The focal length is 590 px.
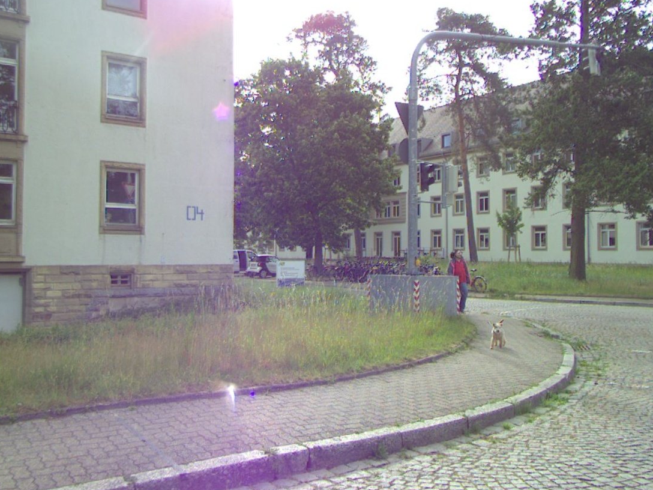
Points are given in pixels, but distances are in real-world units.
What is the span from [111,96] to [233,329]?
1380cm

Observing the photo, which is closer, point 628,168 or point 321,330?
point 321,330

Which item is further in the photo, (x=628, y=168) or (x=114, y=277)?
(x=628, y=168)

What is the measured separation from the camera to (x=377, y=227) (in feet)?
240

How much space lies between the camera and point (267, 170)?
31989mm

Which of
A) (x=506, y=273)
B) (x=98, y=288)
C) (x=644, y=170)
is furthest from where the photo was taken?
(x=506, y=273)

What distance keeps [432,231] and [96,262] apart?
174 feet

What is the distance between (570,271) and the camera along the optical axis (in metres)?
28.7

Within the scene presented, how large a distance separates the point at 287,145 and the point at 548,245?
99.8 feet

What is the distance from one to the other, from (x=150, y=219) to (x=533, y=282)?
15.4 metres

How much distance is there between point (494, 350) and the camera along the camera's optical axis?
374 inches

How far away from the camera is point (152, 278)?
754 inches

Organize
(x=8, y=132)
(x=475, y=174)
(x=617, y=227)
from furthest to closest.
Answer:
(x=475, y=174) → (x=617, y=227) → (x=8, y=132)

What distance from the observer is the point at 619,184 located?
22239 mm

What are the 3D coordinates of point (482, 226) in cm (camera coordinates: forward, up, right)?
(6368, 183, 1566)

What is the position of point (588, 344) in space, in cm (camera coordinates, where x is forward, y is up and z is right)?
(1157, -172, 466)

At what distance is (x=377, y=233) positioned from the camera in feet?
247

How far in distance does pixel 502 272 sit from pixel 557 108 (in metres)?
7.35

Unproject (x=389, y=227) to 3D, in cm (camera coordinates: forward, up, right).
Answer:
(7159, 195, 710)

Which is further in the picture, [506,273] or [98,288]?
[506,273]

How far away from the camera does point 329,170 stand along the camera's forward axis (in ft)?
110

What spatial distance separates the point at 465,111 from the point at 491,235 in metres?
13.9

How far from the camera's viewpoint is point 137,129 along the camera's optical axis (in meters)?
18.9
